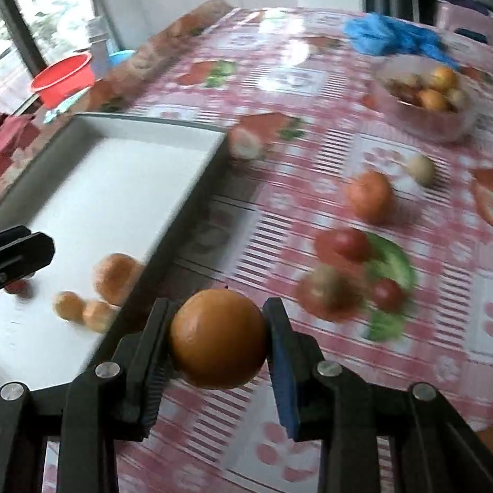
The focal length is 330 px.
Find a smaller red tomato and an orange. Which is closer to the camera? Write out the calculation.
Smaller red tomato: at (387, 296), depth ≈ 18.4 cm
Orange: at (217, 334), depth ≈ 9.1 cm
Comparison: 9.1 < 18.4
Answer: orange
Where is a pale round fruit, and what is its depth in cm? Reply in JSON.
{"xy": [114, 275], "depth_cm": 21.5}
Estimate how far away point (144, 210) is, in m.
0.287
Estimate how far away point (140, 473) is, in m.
0.160
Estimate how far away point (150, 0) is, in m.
1.388
